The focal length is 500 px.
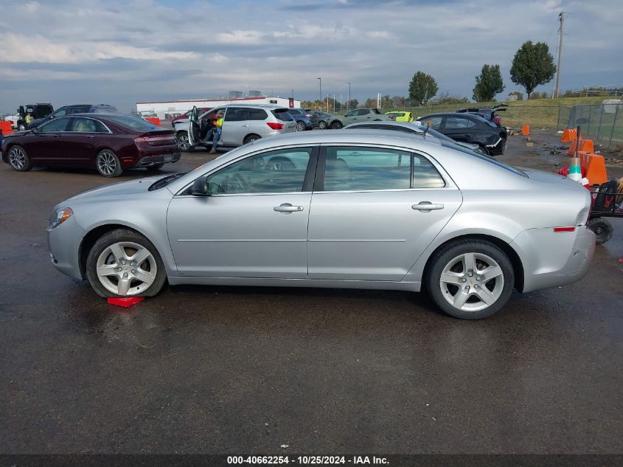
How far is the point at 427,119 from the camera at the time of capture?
16906 mm

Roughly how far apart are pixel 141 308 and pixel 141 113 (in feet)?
180

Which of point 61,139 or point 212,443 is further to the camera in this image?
point 61,139

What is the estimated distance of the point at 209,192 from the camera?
14.4 ft

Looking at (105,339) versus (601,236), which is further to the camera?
(601,236)

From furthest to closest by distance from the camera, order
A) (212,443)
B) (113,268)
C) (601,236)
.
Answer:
1. (601,236)
2. (113,268)
3. (212,443)

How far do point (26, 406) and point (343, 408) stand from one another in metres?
1.98

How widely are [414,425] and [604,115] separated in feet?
70.0

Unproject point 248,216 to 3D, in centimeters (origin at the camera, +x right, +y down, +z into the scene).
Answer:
(-55, -15, 427)

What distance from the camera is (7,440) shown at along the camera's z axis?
279 centimetres

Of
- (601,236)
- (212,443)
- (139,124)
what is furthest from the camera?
(139,124)

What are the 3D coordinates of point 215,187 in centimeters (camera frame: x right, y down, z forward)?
(-85, -41, 442)

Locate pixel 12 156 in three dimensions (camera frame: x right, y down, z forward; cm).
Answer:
(-846, -219, 1404)

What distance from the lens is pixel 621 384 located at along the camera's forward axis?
331 centimetres

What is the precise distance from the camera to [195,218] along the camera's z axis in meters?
4.37

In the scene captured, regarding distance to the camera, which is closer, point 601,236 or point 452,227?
point 452,227

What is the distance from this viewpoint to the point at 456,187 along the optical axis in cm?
413

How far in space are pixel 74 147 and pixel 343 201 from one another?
10.8 meters

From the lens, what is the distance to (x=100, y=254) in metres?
4.60

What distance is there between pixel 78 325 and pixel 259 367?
5.84ft

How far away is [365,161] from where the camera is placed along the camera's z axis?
14.1ft

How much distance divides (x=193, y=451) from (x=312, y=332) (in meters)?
1.60

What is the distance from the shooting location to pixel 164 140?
41.5ft
